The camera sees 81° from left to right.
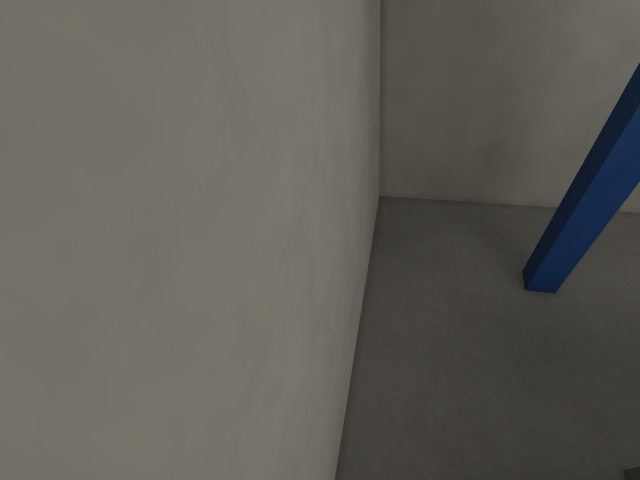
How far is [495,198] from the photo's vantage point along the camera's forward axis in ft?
10.519

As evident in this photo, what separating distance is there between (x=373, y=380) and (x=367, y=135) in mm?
1566

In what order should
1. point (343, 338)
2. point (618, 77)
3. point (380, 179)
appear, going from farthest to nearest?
point (380, 179) > point (618, 77) > point (343, 338)

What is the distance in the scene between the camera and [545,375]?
7.748 ft

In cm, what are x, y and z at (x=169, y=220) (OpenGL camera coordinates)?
(-17.3, 2.2, -43.0)

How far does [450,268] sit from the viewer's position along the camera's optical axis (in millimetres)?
2913

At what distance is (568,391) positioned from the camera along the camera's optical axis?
229.1cm

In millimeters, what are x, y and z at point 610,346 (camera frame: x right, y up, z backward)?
(1880, -689, -2420)

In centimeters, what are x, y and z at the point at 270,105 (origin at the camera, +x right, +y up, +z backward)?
(-9.2, 25.0, -69.4)

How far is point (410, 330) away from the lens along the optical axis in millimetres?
2647

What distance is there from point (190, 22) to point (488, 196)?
3.199 meters

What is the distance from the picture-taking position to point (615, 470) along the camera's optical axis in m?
2.029

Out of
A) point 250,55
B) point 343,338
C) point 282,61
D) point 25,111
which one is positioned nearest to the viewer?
point 25,111

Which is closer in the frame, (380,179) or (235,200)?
(235,200)

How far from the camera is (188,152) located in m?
0.454

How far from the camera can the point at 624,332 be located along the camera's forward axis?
8.080 feet

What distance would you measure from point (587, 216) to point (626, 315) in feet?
3.270

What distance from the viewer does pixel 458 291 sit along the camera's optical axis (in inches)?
109.68

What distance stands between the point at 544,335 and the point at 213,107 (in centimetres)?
273.0

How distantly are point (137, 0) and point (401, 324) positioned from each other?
2.588m

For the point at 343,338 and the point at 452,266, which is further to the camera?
the point at 452,266

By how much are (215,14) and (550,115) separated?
270.7 cm

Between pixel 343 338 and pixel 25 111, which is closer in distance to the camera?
pixel 25 111
